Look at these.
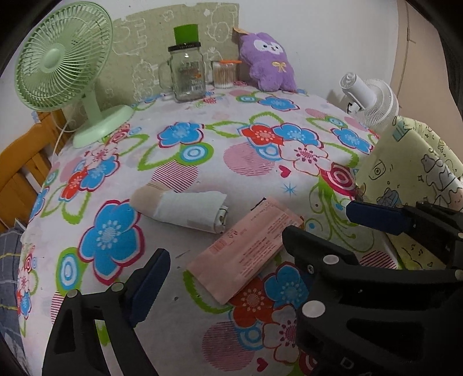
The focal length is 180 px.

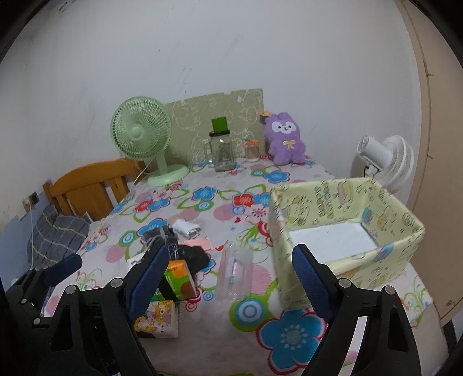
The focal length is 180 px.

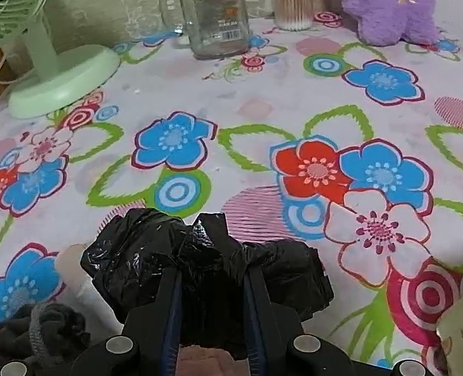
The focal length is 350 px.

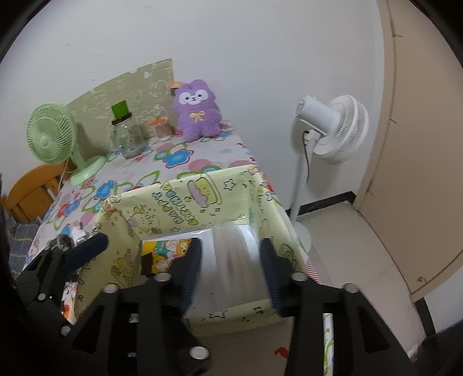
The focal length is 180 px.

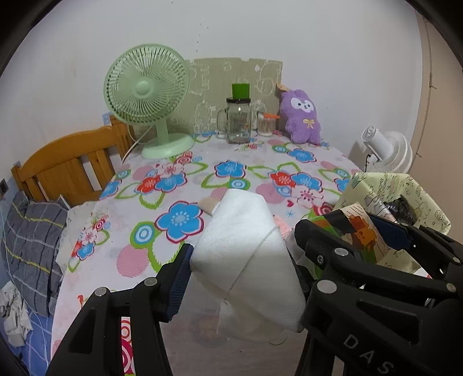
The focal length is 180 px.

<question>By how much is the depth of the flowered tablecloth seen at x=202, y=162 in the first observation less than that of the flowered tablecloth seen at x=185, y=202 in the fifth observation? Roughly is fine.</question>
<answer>12 cm</answer>
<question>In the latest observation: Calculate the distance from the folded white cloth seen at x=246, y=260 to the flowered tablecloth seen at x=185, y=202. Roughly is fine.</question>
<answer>26 cm</answer>
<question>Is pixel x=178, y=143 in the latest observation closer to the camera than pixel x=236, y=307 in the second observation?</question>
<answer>no</answer>
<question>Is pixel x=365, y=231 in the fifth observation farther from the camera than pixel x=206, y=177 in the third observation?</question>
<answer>no</answer>
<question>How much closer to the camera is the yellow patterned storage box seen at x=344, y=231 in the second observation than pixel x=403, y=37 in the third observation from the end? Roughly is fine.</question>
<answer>11 cm</answer>
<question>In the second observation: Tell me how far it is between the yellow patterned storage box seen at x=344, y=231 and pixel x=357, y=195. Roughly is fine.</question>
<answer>7 cm</answer>
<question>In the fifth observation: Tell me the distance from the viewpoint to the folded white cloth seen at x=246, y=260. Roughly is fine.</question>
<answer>8 cm</answer>
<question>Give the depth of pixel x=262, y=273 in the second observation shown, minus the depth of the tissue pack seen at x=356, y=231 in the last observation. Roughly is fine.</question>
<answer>14 cm</answer>
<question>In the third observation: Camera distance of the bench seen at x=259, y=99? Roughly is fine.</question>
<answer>32 cm</answer>
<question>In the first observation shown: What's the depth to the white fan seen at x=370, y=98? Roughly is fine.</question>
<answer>46 cm</answer>
